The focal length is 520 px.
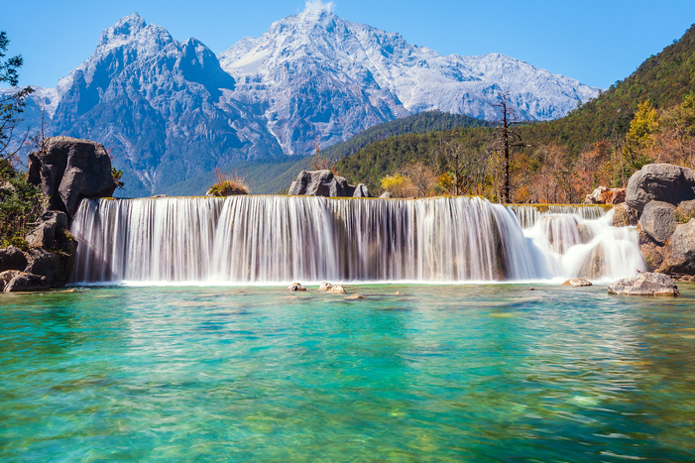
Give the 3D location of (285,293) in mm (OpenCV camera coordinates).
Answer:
(-1997, 1996, 16297)

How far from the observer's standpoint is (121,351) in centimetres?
752

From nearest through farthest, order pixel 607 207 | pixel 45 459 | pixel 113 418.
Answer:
pixel 45 459
pixel 113 418
pixel 607 207

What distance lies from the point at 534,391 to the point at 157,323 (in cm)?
754

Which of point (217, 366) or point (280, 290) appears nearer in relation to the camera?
point (217, 366)

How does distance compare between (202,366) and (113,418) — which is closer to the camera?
(113,418)

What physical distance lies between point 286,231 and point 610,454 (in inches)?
778

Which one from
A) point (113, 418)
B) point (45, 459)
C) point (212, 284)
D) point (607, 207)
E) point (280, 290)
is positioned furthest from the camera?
point (607, 207)

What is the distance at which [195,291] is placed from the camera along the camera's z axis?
1767cm

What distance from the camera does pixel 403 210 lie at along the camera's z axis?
24175 millimetres

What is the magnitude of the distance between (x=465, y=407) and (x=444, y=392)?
1.89 ft

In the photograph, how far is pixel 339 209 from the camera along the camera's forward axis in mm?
23720

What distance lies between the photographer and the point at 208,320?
10.7 metres

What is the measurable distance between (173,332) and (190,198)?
1495cm

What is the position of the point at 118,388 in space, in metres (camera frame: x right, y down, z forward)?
(-2.53, 1.73, 5.49)

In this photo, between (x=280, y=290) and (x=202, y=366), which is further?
(x=280, y=290)

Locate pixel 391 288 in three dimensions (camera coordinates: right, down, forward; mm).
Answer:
(1568, 2113, 19265)

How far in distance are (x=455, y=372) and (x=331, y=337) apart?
285 cm

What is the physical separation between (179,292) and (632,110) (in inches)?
3008

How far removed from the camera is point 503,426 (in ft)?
14.5

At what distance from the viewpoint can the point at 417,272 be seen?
77.9 feet

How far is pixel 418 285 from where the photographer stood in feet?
68.4

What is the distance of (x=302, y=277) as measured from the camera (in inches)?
900
